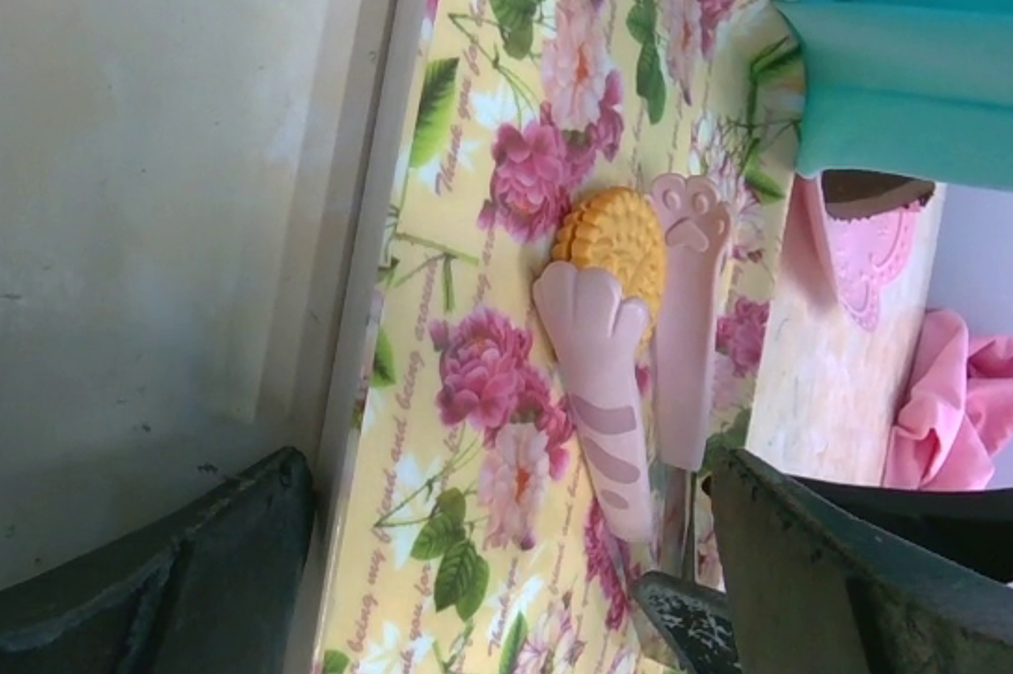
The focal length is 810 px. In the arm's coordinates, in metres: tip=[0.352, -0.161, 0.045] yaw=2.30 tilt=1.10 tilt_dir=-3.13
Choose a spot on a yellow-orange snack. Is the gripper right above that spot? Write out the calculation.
Yellow-orange snack: at (611, 235)
Where the gripper would land: (389, 441)
Gap right in the picture ≈ 0.065 m
Gap up in the picture ≈ 0.044 m
Picture right, in the arm's axes = (cos(yaw), sin(yaw)) = (cos(2.30), sin(2.30)) = (-0.666, 0.746)
Picture up, in the arm's axes = (-sin(yaw), cos(yaw)) = (-0.746, -0.666)
Move = gap right × picture right + gap up × picture up = 0.065 × (-0.666, 0.746) + 0.044 × (-0.746, -0.666) = (-0.076, 0.019) m
Goal = tip + move = (0.352, -0.161) + (-0.076, 0.019) = (0.276, -0.142) m
Length of the move = √((-0.076)² + 0.019²) = 0.078 m
Lined up (within 0.02 m)? 0.078 ≥ 0.02, so no
